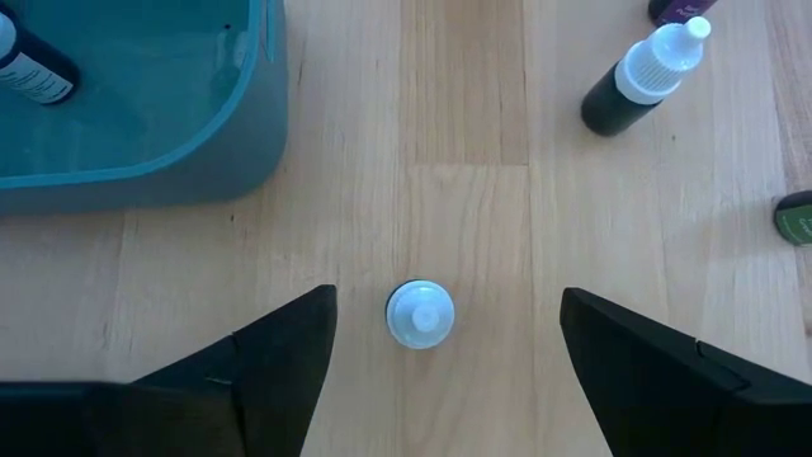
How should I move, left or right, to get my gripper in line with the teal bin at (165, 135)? left
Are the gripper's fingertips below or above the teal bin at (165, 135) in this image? below
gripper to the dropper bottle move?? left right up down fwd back 57 mm right, then 57 mm up, then 28 mm forward
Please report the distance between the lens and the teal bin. 143 mm
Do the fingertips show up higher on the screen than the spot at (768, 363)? yes
